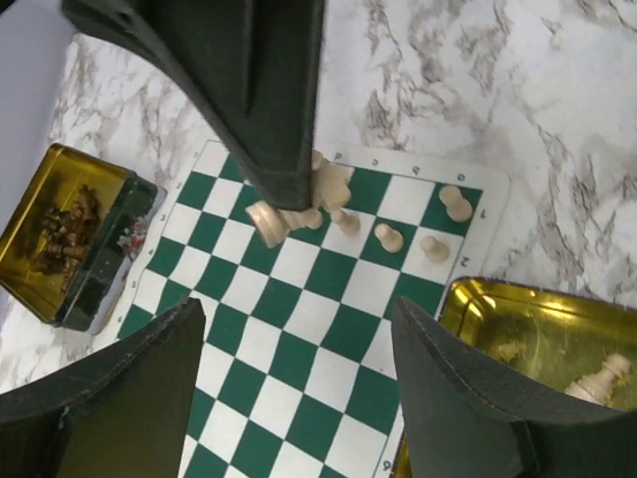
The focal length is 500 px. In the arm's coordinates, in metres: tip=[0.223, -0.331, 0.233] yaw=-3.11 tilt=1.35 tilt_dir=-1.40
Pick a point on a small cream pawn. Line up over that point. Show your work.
Small cream pawn: pixel (456, 204)
Spot straight below the gripper: (478, 401)
Offset right in the image ≈ 0.010 m, after correcting for the viewing angle (in raw pixels, the point is left of the landing spot)
Offset up in the image ≈ 0.126 m
Image right, in the arm's axes = (cos(yaw), sin(yaw)) = (cos(-3.11), sin(-3.11)) = (-1.000, -0.032)
Image up, in the arm's axes = (-sin(yaw), cos(yaw)) = (0.032, -1.000)
Move = offset right × image right + offset up × image up = 0.010 × (-1.000, -0.032) + 0.126 × (0.032, -1.000) = (-0.006, -0.126) m
Goal = tip + move = (0.223, -0.331) + (-0.006, -0.126) = (0.217, -0.457) m
Length of the move = √((-0.006)² + (-0.126)²) = 0.126 m
Lined up before the move (within 0.02 m)? 0.126 ≥ 0.02, so no
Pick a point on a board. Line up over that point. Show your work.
Board: pixel (296, 423)
Spot straight below the gripper: (478, 401)
Offset right in the image ≈ -0.133 m
Offset up in the image ≈ -0.006 m
Image right, in the arm's axes = (cos(yaw), sin(yaw)) = (cos(-3.11), sin(-3.11)) = (-1.000, -0.032)
Image up, in the arm's axes = (-sin(yaw), cos(yaw)) = (0.032, -1.000)
Move = offset right × image right + offset up × image up = -0.133 × (-1.000, -0.032) + (-0.006) × (0.032, -1.000) = (0.133, 0.010) m
Goal = tip + move = (0.223, -0.331) + (0.133, 0.010) = (0.356, -0.321) m
Length of the move = √(0.133² + 0.010²) = 0.133 m
Lined up before the move (within 0.02 m)? 0.133 ≥ 0.02, so no
